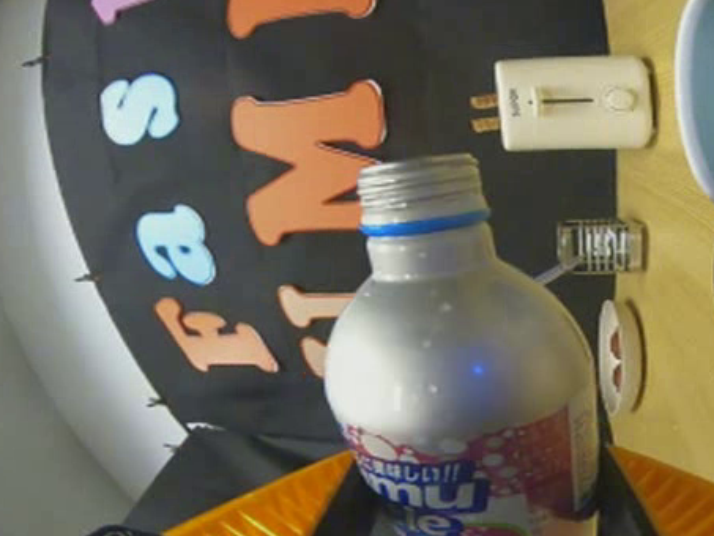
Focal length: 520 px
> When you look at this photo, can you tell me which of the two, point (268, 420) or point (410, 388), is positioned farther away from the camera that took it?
Point (268, 420)
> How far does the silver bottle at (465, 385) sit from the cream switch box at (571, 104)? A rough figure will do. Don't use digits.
Four hundred seventy millimetres
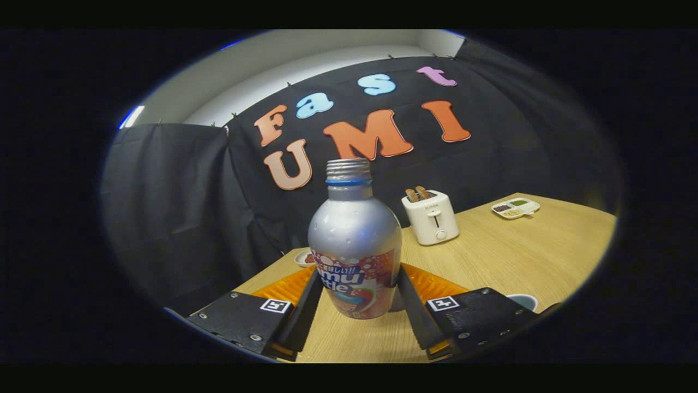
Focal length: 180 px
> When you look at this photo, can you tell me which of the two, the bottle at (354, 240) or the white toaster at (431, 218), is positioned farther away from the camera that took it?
The white toaster
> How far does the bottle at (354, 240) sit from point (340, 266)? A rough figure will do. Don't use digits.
Twenty-three millimetres
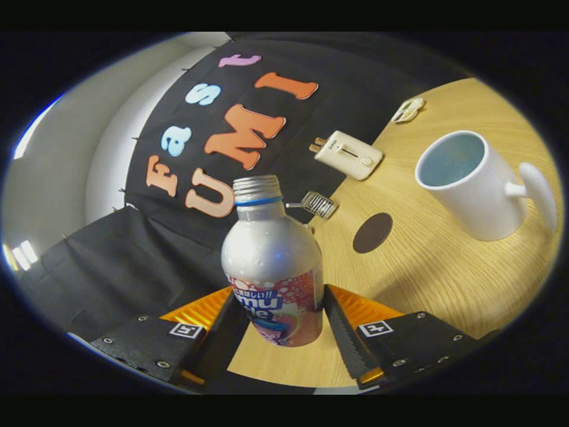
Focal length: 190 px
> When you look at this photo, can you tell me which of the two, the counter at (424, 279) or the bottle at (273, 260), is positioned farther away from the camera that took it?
The counter
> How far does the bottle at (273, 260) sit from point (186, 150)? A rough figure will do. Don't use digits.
One thousand eighty millimetres
